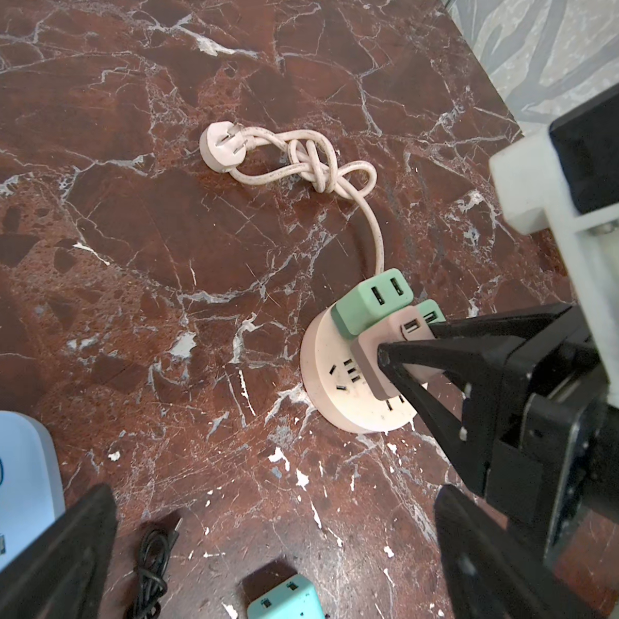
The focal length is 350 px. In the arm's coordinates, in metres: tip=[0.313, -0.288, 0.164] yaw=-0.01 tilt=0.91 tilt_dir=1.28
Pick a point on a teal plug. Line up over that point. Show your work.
Teal plug: at (384, 293)
Spot straight below the gripper: (196, 483)
Offset right in the picture ≈ 0.105 m
Offset up in the picture ≈ 0.108 m
Picture right, in the arm's axes = (cos(yaw), sin(yaw)) = (cos(-0.01), sin(-0.01)) = (1.000, -0.010)
Picture up, in the arm's axes = (-sin(yaw), cos(yaw)) = (0.010, 1.000)
Move = offset right × picture right + offset up × picture up = 0.105 × (1.000, -0.010) + 0.108 × (0.010, 1.000) = (0.106, 0.107) m
New position = tip + move = (0.313, -0.288) + (0.106, 0.107) = (0.419, -0.181) m
Distance to move = √(0.106² + 0.107²) = 0.151 m
Lined up before the move (within 0.02 m)? 0.151 ≥ 0.02, so no
